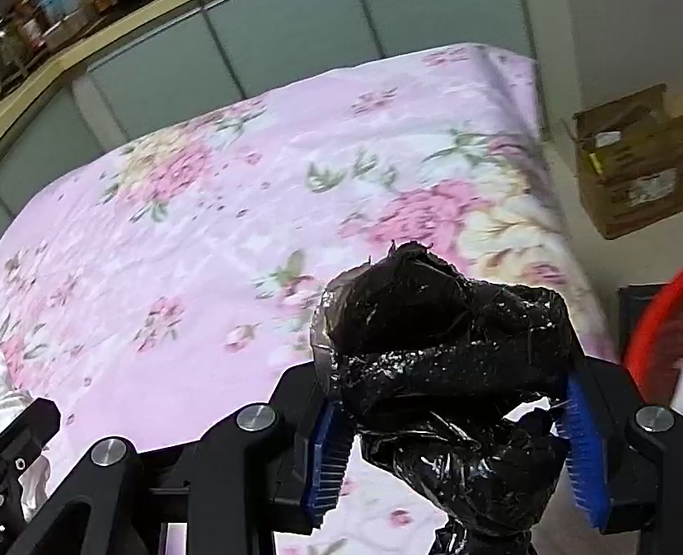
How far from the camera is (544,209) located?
28.8cm

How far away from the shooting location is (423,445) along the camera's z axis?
0.092 metres

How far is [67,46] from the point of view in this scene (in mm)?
1228

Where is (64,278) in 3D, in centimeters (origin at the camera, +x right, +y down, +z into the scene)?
(-28.0, 1.1, 45.6)

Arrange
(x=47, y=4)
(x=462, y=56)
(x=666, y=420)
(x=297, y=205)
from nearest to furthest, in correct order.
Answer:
(x=666, y=420) → (x=297, y=205) → (x=462, y=56) → (x=47, y=4)

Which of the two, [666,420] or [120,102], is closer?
[666,420]

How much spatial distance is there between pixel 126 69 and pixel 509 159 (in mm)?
1143

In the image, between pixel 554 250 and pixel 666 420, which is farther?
pixel 554 250

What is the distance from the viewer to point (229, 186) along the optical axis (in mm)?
433

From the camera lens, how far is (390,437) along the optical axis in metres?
0.096

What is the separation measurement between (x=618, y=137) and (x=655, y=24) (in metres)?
0.270

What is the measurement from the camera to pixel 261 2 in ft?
3.421

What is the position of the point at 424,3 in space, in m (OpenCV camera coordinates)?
(0.175, -0.638, 1.057)

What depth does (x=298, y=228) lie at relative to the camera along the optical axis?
1.169 feet

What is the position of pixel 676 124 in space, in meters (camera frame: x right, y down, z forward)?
(0.684, -0.305, 0.844)

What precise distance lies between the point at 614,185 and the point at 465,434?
102.5cm

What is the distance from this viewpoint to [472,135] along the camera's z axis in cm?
34.8

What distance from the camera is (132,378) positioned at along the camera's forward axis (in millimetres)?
325

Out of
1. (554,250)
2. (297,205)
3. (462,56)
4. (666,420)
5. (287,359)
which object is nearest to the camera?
(666,420)

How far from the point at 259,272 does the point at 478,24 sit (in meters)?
1.040

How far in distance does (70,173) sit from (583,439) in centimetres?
68.8

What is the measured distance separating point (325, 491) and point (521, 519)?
3.9cm

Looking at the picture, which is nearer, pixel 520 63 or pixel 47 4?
pixel 520 63
